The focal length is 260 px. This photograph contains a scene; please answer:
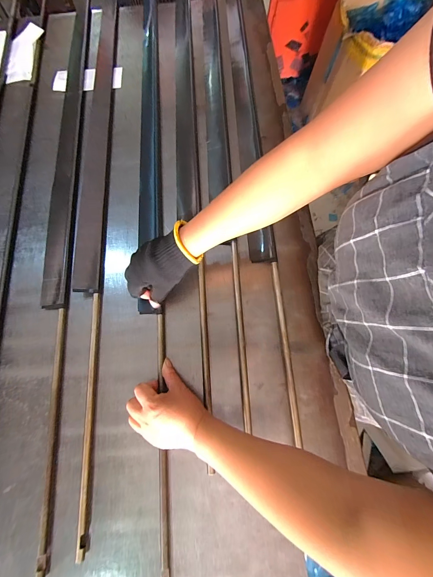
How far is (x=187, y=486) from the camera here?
1.319 ft

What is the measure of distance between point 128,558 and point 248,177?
1.779 feet

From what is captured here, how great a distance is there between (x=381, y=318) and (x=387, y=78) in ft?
0.602

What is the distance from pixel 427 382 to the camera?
190 millimetres

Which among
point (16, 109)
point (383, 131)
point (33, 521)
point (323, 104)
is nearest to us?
point (383, 131)

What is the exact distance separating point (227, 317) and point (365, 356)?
0.247m

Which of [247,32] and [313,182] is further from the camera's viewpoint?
[247,32]

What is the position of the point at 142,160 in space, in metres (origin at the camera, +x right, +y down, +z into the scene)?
(-0.160, -0.277, 0.538)

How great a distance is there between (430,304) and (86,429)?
0.456 meters

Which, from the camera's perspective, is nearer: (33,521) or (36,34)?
(33,521)

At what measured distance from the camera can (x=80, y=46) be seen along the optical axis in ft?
2.064

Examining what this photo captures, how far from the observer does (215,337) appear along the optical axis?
0.454 metres

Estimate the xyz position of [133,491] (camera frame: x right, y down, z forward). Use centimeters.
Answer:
(-12.5, 29.9, 39.7)

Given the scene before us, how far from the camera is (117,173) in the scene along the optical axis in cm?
51.8

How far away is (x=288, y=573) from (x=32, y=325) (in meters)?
0.532

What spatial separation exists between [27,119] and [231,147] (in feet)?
1.539

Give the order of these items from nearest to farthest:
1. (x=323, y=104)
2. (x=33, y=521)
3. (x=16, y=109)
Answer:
1. (x=33, y=521)
2. (x=16, y=109)
3. (x=323, y=104)

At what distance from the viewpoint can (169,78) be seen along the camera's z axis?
590 mm

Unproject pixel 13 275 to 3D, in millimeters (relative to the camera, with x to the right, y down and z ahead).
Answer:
(-384, -26, 468)

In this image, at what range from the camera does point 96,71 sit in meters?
0.578

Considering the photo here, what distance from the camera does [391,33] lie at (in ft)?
3.703

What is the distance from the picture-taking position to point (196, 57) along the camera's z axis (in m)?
0.610

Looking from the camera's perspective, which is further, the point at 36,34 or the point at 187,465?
the point at 36,34
